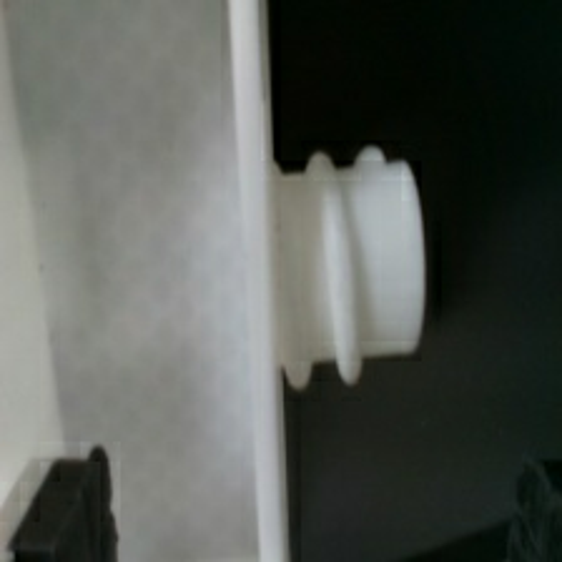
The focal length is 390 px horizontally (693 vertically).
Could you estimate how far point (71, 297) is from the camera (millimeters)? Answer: about 106 mm
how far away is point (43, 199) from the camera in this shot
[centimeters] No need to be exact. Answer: about 10 cm
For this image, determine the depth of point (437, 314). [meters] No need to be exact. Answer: about 0.11 m
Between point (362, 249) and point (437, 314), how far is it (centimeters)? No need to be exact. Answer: about 5 cm
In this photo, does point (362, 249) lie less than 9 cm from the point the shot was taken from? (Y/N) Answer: Y
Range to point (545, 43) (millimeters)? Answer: about 98 mm
